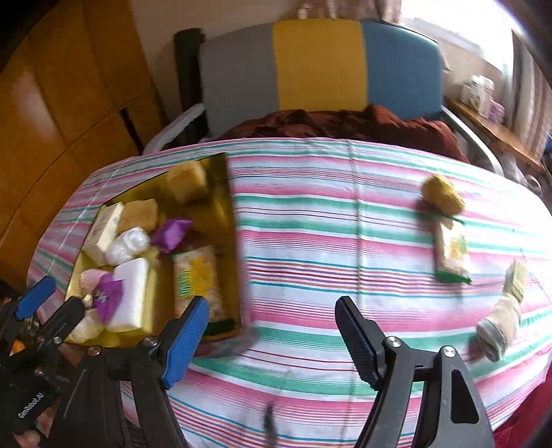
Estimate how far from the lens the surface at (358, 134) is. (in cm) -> 57.8 centimetres
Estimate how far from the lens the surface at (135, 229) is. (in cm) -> 26.6 centimetres
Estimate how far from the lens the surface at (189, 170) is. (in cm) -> 27.6 centimetres
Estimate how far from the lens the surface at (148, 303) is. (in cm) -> 22.3 centimetres
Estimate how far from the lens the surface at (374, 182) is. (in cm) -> 29.8 centimetres
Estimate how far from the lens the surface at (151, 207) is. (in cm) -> 30.5 centimetres
